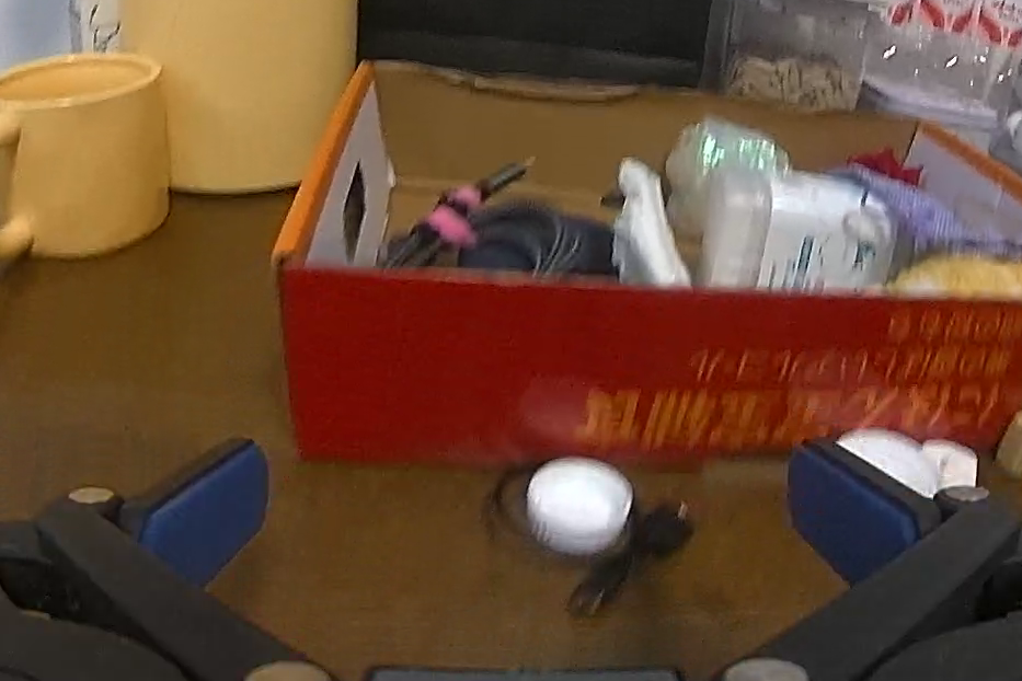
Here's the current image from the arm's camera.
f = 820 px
- Suppose a robot drags the yellow mug a little to the right. Relative to the image, is that toward the centre or away from the centre?
1: toward the centre 2: away from the centre
- 1: toward the centre
- To stop the yellow mug from being pushed sideways into the small white bottle cap @ (580, 504), which side of the yellow mug should a stopper go on, left or right, as the camera sees it?
1: right 2: left
- 1: right
- The small white bottle cap @ (580, 504) is smaller than the yellow mug in real life: false or true?
1: true 2: false
- 1: true
